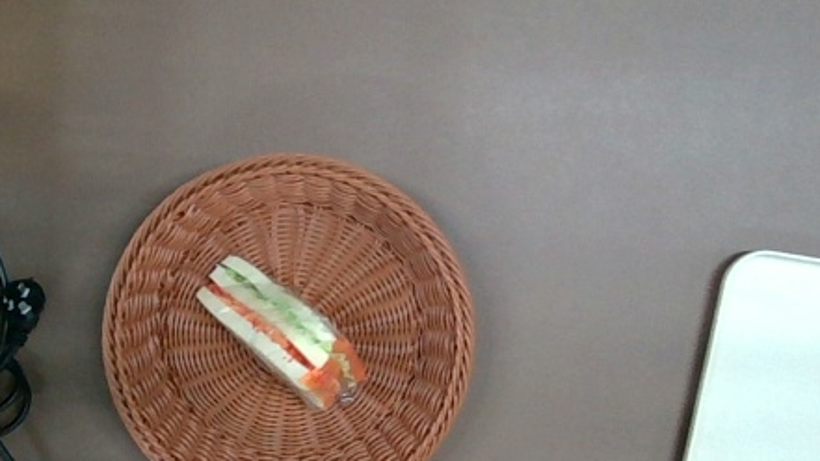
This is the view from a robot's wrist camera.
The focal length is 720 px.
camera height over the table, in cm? 61.2
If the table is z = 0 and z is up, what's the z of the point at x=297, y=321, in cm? 9.5
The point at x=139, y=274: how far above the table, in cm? 4.7
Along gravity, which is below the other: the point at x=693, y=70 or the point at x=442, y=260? point at x=693, y=70
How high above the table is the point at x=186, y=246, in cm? 2.1
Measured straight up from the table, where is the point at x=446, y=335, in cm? 3.7
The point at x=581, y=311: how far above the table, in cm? 0.0
